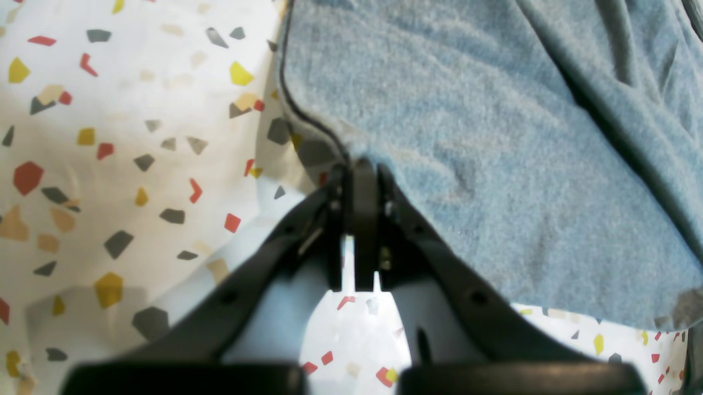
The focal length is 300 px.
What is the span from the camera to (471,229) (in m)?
0.18

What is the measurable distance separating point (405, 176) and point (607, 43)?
8.32 inches

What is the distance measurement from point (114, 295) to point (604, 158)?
1.050 feet

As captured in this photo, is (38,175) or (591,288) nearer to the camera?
(38,175)

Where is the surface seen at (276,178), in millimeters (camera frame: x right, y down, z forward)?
(-43, -12, 161)

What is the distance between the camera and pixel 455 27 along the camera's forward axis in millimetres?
187

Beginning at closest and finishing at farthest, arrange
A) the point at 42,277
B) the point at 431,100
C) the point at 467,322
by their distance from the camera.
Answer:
1. the point at 467,322
2. the point at 42,277
3. the point at 431,100

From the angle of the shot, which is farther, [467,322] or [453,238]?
[453,238]

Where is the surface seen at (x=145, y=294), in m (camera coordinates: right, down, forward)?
(-0.100, 0.044, 0.139)

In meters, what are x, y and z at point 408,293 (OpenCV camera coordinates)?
(0.015, 0.027, 0.088)

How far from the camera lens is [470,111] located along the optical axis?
188 millimetres

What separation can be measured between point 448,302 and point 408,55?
0.16 meters

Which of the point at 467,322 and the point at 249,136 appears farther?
the point at 249,136

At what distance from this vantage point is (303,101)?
16.0cm

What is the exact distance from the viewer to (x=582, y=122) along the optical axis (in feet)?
0.72

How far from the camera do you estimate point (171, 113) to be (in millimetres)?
149

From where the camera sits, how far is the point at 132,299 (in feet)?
0.45

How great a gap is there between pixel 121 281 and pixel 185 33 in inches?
5.03

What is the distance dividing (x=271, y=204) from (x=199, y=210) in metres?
0.04

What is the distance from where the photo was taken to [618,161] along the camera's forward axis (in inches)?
8.97

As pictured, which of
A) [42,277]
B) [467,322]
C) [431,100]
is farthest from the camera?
[431,100]

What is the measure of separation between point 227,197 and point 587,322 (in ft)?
0.82

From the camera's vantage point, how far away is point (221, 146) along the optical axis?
0.15 meters
